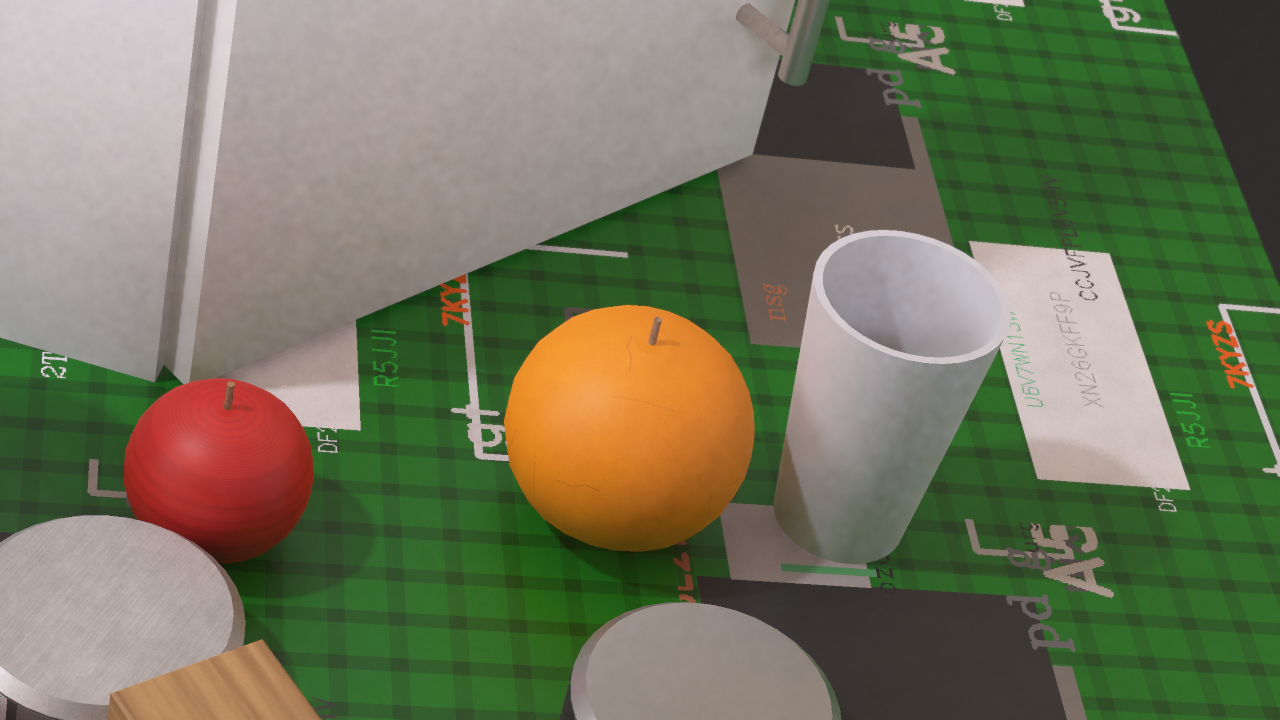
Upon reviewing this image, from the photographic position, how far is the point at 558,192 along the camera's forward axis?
3.501 feet

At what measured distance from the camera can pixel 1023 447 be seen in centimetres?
105.0

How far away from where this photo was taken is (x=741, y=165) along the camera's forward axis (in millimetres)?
1145

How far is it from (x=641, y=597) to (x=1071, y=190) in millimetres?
319

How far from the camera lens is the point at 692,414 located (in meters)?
0.924

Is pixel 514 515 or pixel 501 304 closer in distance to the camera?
pixel 514 515

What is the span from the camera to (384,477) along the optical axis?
3.196 ft

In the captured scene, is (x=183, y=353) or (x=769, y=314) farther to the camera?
(x=769, y=314)

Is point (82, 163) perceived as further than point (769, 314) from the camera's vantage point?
No

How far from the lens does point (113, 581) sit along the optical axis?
868 millimetres

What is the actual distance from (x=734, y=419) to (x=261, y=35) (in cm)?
19.5

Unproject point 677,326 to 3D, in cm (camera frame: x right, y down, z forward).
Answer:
(1.2, -1.1, 94.6)

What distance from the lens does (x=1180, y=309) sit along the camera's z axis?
3.711 feet

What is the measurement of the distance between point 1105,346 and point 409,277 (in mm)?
271

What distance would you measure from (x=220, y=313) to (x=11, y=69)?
0.111 meters

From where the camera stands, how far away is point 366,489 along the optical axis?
0.968m

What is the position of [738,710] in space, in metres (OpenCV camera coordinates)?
(0.030, 0.107, 0.878)
